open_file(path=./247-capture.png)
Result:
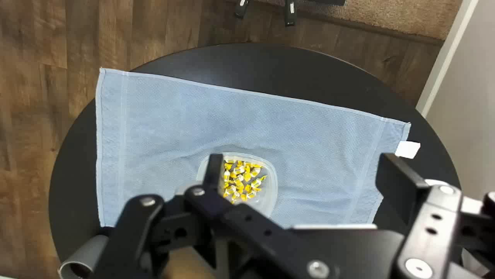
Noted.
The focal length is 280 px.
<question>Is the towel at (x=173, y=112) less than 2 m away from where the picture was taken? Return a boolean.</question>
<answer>true</answer>
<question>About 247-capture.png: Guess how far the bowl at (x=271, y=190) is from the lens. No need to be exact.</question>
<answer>0.66 m</answer>
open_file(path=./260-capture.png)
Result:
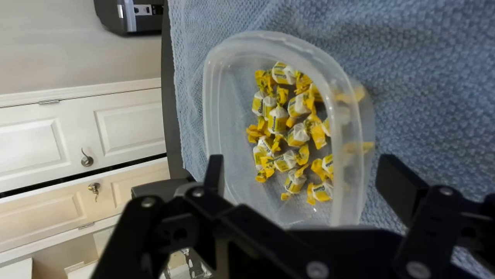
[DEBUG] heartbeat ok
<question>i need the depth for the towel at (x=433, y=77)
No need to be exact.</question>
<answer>0.15 m</answer>
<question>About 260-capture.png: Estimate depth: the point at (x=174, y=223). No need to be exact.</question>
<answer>0.11 m</answer>
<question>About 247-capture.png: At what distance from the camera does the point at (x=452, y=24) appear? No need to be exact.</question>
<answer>1.29 m</answer>
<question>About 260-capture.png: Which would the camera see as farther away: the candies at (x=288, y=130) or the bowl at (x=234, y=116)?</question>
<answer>the bowl</answer>
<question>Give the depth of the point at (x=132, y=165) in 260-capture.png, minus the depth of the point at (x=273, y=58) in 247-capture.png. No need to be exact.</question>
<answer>1.33 m</answer>
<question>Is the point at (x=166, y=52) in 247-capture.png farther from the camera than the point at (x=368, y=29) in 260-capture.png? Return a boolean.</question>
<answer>true</answer>
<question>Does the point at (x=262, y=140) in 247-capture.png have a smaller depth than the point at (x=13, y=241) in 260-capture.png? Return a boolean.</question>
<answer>true</answer>
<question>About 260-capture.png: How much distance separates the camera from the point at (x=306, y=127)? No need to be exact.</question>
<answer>0.22 m</answer>
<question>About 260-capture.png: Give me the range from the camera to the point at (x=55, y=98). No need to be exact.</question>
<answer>1.57 m</answer>
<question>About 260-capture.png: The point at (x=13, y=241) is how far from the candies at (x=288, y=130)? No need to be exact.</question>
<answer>2.24 m</answer>
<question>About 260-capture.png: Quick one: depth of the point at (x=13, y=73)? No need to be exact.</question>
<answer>1.51 m</answer>
